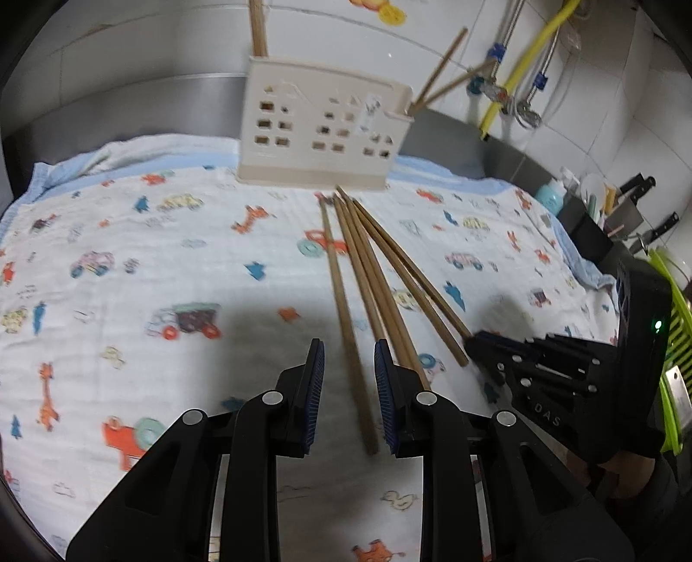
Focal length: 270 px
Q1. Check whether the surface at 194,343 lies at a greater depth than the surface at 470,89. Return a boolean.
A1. false

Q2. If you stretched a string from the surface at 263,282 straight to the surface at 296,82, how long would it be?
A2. Somewhere around 18.9 cm.

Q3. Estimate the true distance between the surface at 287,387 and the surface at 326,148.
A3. Looks like 25.4 cm.

